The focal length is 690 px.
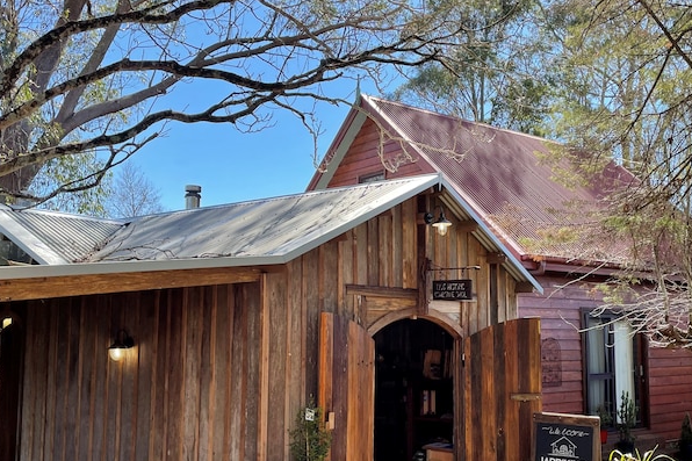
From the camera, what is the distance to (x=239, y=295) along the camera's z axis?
19.1ft

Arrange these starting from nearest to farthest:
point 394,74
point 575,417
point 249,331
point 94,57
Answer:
point 249,331
point 575,417
point 394,74
point 94,57

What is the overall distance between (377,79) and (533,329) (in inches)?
131

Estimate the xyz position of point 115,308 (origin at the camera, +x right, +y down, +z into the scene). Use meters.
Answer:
(-2.27, 0.77, 6.88)

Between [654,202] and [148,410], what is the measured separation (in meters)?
4.76

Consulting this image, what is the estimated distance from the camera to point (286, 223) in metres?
6.47

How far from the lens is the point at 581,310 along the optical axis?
9.81 meters

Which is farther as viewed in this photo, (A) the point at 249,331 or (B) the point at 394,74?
(B) the point at 394,74

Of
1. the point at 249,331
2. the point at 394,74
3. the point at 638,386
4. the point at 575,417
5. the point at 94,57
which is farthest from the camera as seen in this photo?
the point at 94,57

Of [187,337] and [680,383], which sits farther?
[680,383]

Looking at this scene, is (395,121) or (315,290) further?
(395,121)

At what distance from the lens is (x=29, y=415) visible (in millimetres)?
7661

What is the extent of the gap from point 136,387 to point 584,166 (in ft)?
16.6

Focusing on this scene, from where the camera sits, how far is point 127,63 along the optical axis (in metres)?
6.71

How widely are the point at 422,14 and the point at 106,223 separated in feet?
16.4

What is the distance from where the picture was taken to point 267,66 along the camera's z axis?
7.73 meters

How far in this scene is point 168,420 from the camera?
6158 millimetres

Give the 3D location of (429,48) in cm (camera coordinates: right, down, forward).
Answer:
(92, -199, 761)

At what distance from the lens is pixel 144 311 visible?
21.6 feet

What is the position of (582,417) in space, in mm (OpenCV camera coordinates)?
(2343, 1852, 6609)

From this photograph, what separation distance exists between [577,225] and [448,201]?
1916 mm

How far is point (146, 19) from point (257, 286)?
264 cm

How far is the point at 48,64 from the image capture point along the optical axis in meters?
11.9
